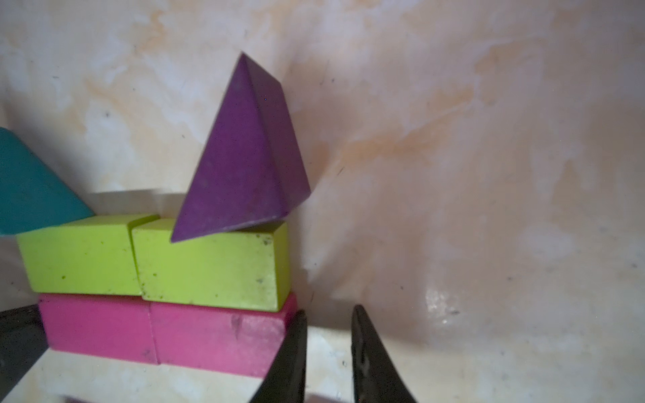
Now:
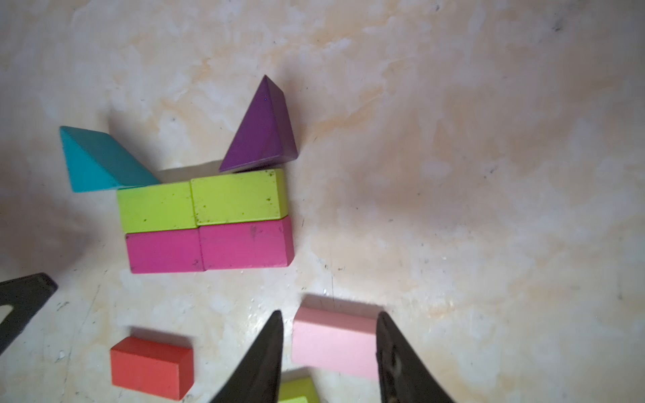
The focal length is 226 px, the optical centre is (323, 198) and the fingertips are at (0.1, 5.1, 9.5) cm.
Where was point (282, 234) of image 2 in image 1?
[280, 333]
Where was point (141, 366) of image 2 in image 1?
out of view
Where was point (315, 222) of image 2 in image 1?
[332, 298]
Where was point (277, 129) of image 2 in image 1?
[272, 164]
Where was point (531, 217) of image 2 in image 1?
out of view
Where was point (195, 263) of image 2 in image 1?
[145, 353]
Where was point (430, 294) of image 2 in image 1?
out of view
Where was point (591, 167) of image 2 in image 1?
out of view
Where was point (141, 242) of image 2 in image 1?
[60, 309]
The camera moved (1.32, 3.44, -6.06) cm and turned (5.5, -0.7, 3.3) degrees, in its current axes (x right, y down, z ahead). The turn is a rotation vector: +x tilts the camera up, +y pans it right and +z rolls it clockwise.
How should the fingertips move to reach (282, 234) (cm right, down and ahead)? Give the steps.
Same point in image 1: (280, 333)
Lens distortion: small
With the camera's turn undone = (280, 333) rotated by (-5.5, 0.7, -3.3) degrees = (289, 366)
Shift in y = 366 − 234 = 132 px
Pixels from centre = 366 − 198 = 168 px
Depth = (focal length × move down − pixels from centre × move ahead) ÷ shift = (226 × 3.44 − 168 × (-6.06)) ÷ 132 = (777.44 − (-1018.08)) ÷ 132 = 1795.52 ÷ 132 = 13.6 cm
Right of the camera ≈ -2.5 cm
Down from the camera ≈ 2.0 cm
From the fingertips = (right, down, depth) − fingertips = (-2.5, 2.0, 13.6) − (0.1, 5.1, 9.5) = (-2.6, -3.1, 4.1) cm
Would the fingertips close on that exact spot? no
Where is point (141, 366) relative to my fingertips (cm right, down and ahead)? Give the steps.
Same point in image 1: out of view, so can't triangulate
Estimated depth ≈ 17.0 cm
Right of the camera ≈ -13.8 cm
Down from the camera ≈ 11.8 cm
From the fingertips = (right, down, depth) − fingertips = (-13.8, 11.8, 17.0) − (0.1, 5.1, 9.5) = (-13.9, 6.7, 7.5) cm
Would the fingertips close on that exact spot? no
